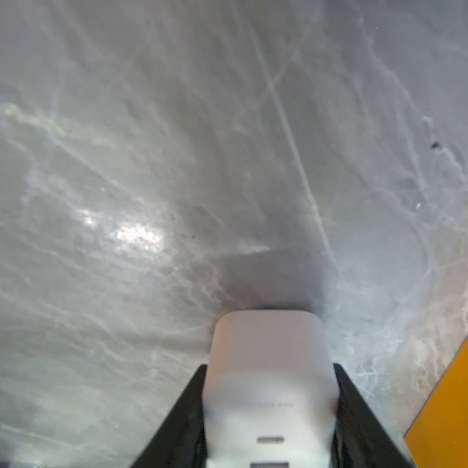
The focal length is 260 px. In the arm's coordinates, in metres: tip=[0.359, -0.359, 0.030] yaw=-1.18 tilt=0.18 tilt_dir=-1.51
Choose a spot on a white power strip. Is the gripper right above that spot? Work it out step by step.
White power strip: pixel (268, 364)
Where the gripper would land: (272, 378)
Error right in the image ≈ -0.002 m
Error up in the image ≈ 0.022 m
Image right, in the arm's axes = (cos(yaw), sin(yaw)) = (cos(-1.18), sin(-1.18)) = (0.381, -0.925)
Image up, in the arm's axes = (-sin(yaw), cos(yaw)) = (0.925, 0.381)
Move = error right × image right + error up × image up = -0.002 × (0.381, -0.925) + 0.022 × (0.925, 0.381) = (0.020, 0.010) m
Target = tip + move = (0.359, -0.359) + (0.020, 0.010) = (0.379, -0.349) m
Length of the move = √(0.020² + 0.010²) = 0.022 m
Lined up (within 0.02 m)? 0.022 ≥ 0.02, so no
